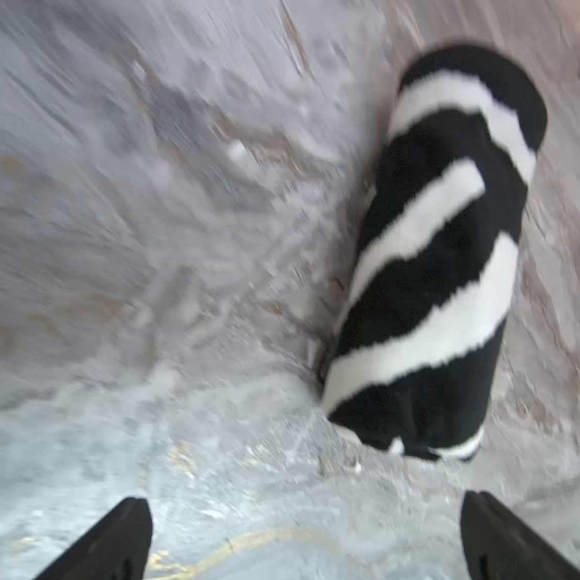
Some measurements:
Query: How far forward along the tool axis does the roll at pixel (433, 254) sit relative to the gripper's fingertips (mm)?
Result: 137 millimetres
Query: Is the roll at pixel (433, 254) left or right of the robot hand?
Result: right
Query: Figure out if the end effector must move up or down in its own image frame to point at the roll at pixel (433, 254).
Result: up
